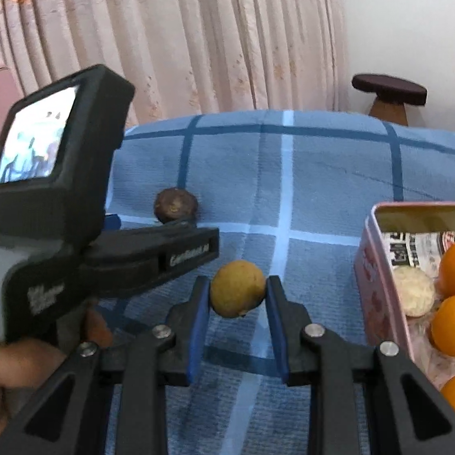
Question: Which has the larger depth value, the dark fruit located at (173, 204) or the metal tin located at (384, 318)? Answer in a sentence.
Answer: As for the dark fruit located at (173, 204) and the metal tin located at (384, 318), the farther away is the dark fruit.

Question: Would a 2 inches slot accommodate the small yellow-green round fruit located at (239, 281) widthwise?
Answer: yes

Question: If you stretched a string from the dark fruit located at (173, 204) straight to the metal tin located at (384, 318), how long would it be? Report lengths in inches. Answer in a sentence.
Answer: The straight-line distance between the dark fruit located at (173, 204) and the metal tin located at (384, 318) is 7.1 inches.

